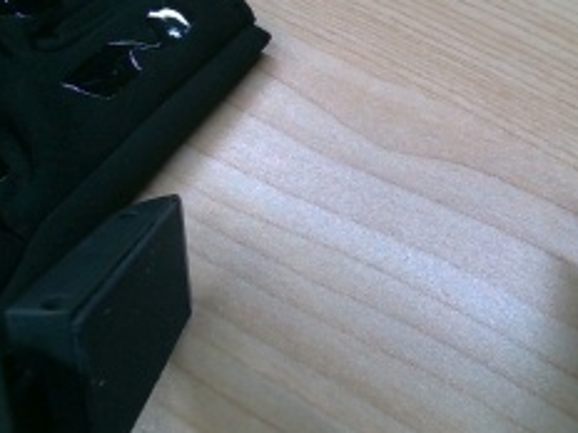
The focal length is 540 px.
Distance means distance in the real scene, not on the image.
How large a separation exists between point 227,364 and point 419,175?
0.056m

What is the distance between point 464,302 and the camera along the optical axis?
104 mm

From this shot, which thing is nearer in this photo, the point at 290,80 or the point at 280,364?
the point at 280,364

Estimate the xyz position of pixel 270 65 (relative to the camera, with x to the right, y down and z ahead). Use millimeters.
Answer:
(-4, -37, 134)

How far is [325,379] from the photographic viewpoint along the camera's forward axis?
10.0cm

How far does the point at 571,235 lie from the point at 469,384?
3.9cm

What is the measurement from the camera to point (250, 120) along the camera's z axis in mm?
127

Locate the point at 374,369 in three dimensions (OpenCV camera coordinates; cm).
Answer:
(1.6, 2.8, 10.0)

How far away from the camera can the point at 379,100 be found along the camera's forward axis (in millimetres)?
126

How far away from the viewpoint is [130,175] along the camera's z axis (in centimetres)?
10.6

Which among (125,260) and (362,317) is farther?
(362,317)

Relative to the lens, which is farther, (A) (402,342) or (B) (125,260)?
(A) (402,342)

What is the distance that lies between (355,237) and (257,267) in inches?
0.81

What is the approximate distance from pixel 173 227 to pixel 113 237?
11 millimetres

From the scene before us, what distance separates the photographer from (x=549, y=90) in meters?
0.124

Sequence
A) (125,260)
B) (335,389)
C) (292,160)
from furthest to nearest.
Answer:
(292,160), (335,389), (125,260)

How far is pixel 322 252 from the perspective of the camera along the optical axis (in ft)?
0.364

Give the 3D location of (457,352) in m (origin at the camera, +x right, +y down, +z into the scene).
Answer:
(0.032, 0.025, 0.100)

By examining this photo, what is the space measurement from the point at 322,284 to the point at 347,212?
1.7cm

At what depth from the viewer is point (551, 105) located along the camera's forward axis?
0.122 m

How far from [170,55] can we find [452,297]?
8.1cm

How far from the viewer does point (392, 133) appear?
0.401ft

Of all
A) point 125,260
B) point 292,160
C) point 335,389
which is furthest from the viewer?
point 292,160
